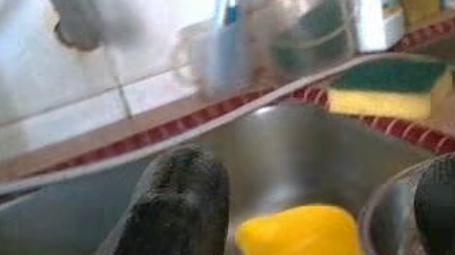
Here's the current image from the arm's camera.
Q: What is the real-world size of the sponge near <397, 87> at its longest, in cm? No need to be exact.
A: 11
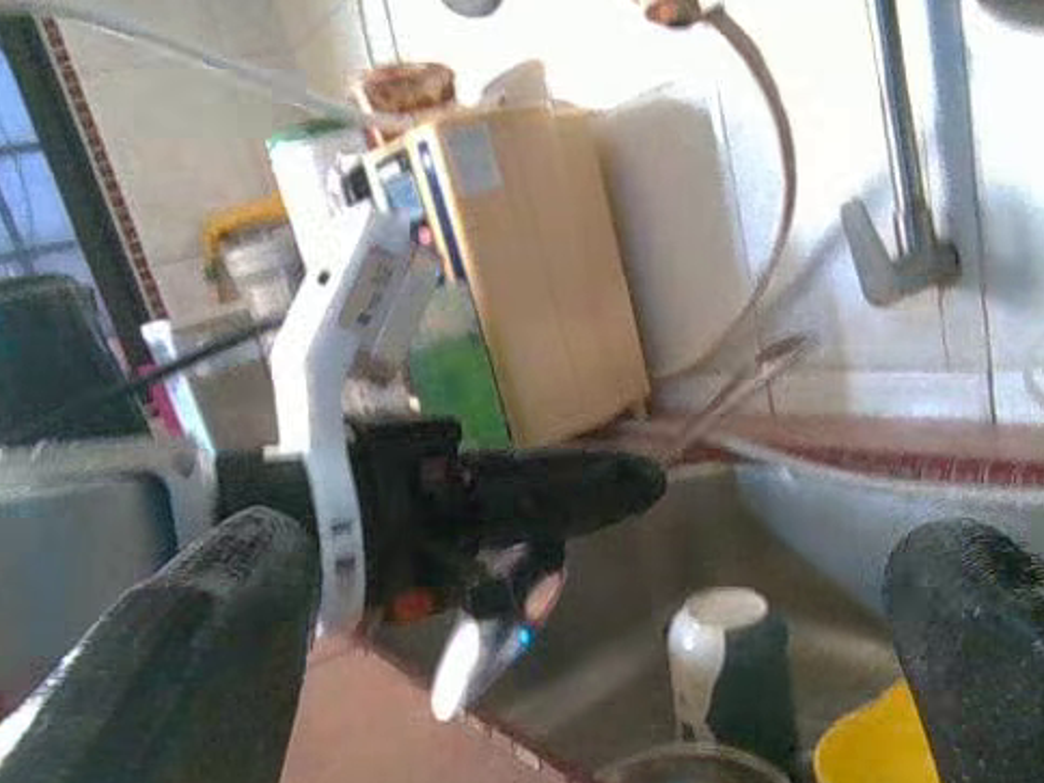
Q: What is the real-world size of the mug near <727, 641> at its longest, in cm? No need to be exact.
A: 10
